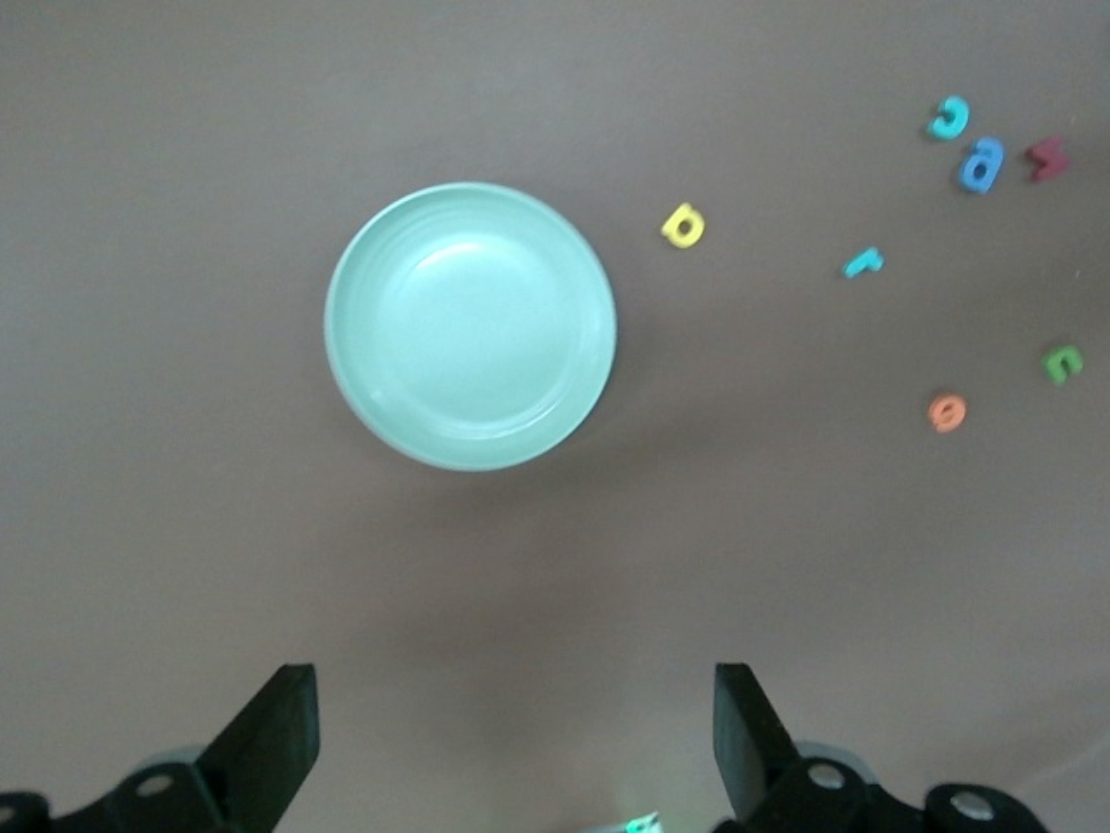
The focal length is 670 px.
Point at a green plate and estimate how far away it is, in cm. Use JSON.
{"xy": [472, 313], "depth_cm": 47.6}
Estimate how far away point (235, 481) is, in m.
0.51
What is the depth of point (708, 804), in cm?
61.8
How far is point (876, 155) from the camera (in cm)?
46.8
